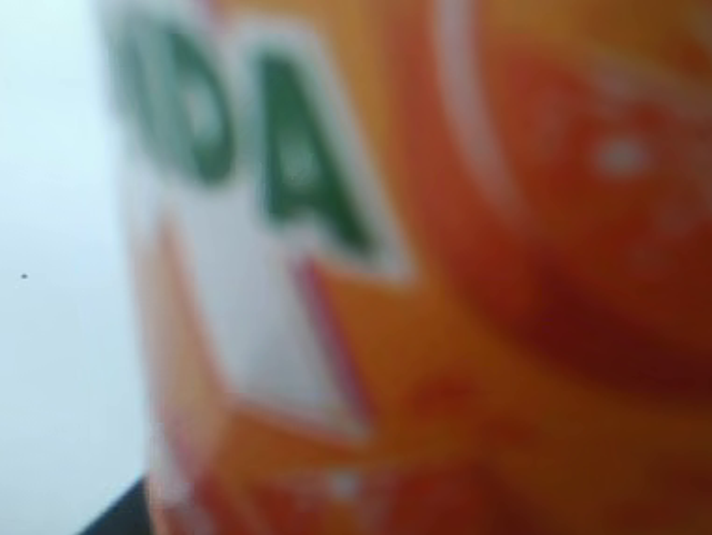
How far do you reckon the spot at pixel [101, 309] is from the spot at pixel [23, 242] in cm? 3.6
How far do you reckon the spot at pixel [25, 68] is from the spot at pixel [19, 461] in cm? 17.0
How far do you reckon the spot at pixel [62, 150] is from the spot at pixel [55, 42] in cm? 7.1
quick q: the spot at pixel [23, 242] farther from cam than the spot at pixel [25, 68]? no
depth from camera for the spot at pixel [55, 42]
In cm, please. 34.3
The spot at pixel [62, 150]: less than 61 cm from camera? yes
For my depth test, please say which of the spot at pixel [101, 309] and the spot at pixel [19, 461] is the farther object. spot at pixel [101, 309]
